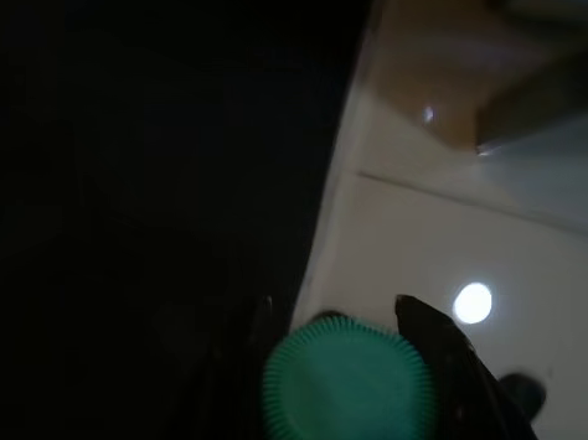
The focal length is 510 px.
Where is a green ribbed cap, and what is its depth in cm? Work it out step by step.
Location: (347, 392)
Edge pixels: (263, 415), (434, 415)
Size in pixels = 434 - 263 = 171 px
Physical size ≈ 2.8 cm
Distance = focal length * physical size / size in pixels = 510 * 2.8 / 171 = 8.4 cm
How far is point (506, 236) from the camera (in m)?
0.65
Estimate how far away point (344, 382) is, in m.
0.08
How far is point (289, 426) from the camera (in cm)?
7.8
